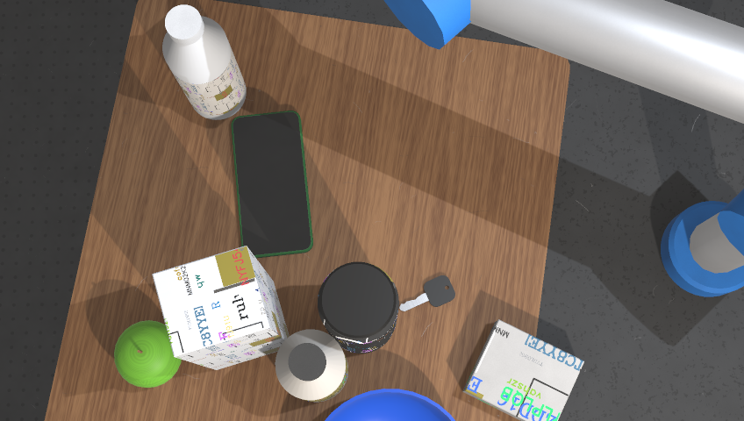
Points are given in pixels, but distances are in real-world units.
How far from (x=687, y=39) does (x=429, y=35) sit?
0.154m

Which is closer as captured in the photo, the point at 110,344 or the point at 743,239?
the point at 743,239

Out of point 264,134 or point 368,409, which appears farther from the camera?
point 264,134

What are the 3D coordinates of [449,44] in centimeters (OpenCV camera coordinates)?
(7.7, -16.5, 101.0)

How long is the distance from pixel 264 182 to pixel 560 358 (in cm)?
32.2

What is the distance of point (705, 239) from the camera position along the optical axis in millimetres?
886

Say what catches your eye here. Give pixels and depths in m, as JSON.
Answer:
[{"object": "jar", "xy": [359, 306], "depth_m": 0.803}]

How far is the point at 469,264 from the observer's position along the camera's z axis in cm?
96.5

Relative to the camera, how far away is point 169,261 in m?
0.967

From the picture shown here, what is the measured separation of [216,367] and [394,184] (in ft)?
0.792

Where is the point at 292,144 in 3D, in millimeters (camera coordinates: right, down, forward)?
(-77, -64, 981)

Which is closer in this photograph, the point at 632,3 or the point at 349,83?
the point at 632,3

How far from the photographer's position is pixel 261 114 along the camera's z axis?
0.988 metres

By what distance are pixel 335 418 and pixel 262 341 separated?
12.5 cm

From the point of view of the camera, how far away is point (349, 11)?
3.340 ft

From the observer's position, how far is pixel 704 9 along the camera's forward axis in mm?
1016

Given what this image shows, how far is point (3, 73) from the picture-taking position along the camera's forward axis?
176.2cm

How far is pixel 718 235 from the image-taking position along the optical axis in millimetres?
853
